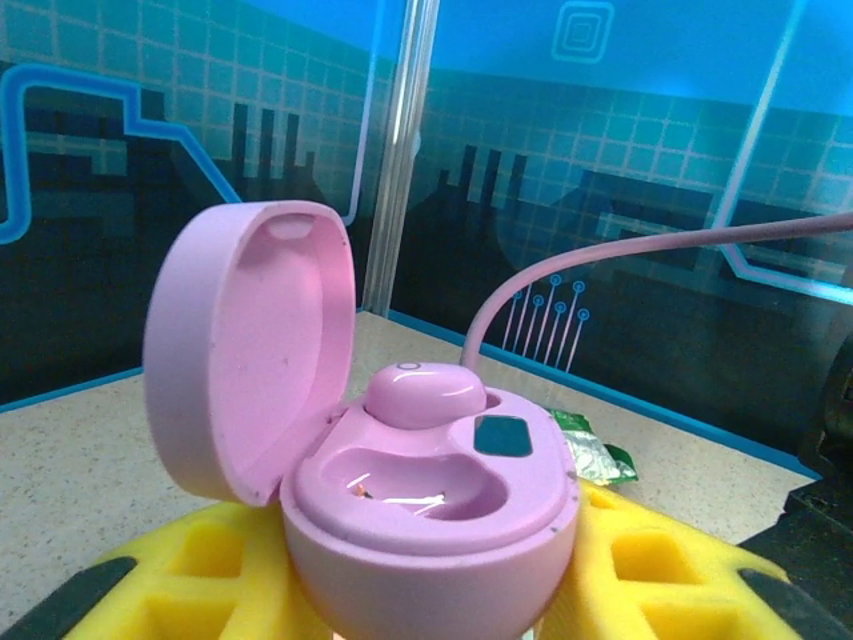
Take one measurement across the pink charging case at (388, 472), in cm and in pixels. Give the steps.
Real size ≈ 5.9 cm
Endpoints: (165, 261), (539, 616)
Size in pixels = √((539 - 165)² + (616 - 261)²) = 516 px
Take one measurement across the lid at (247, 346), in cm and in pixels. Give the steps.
Real size ≈ 3.5 cm
Endpoints: (234, 499), (261, 202)
Size in pixels = √((261 - 234)² + (499 - 202)²) = 298 px
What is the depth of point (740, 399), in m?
0.696
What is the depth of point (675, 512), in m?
0.491
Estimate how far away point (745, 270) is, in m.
0.666
